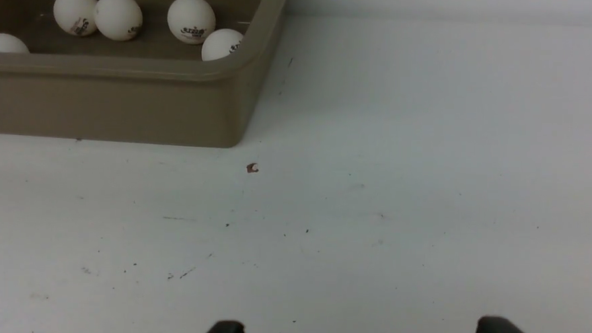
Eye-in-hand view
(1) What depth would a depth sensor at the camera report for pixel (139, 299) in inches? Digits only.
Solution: 14.4
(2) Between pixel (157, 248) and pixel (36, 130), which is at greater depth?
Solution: pixel (36, 130)
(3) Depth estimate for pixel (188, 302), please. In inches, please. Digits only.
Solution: 14.2
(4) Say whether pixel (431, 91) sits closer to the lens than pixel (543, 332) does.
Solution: Nope.
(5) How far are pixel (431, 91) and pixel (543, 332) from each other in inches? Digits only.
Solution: 8.7
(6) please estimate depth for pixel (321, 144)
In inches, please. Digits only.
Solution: 17.6
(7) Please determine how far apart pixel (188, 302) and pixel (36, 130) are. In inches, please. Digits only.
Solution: 8.1
